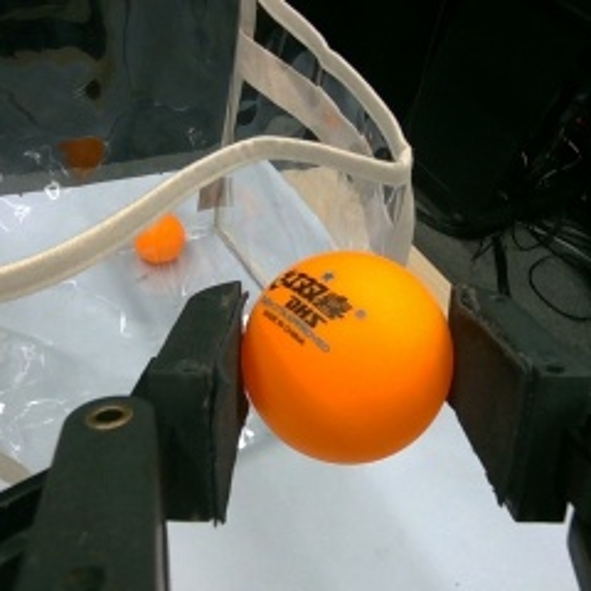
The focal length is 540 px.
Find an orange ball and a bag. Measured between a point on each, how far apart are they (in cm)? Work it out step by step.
Orange ball: pixel (158, 242), depth ≈ 41.0 cm
Bag: pixel (3, 129), depth ≈ 33.2 cm
Gap in the image plane ≈ 10.0 cm
Depth gap = 41.0 - 33.2 = 7.8 cm
Distance = √(gap in the image plane² + depth gap²) = √(10.0² + 7.8²) = 12.7 cm
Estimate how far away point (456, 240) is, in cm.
164.0
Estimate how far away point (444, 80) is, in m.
1.362
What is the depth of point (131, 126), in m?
0.376
